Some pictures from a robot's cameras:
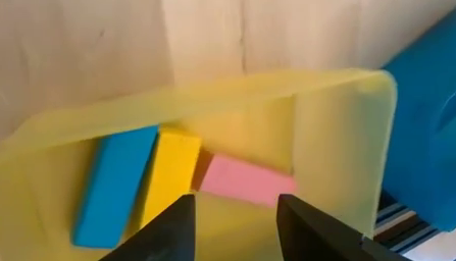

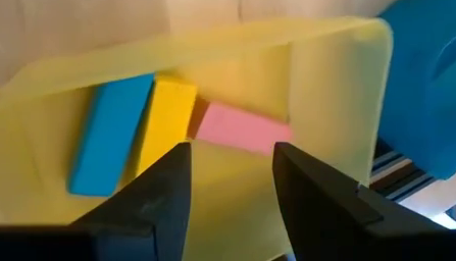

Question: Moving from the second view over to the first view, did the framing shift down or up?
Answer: up

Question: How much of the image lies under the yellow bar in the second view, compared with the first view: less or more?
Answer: more

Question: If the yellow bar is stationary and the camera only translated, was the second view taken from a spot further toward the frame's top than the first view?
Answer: no

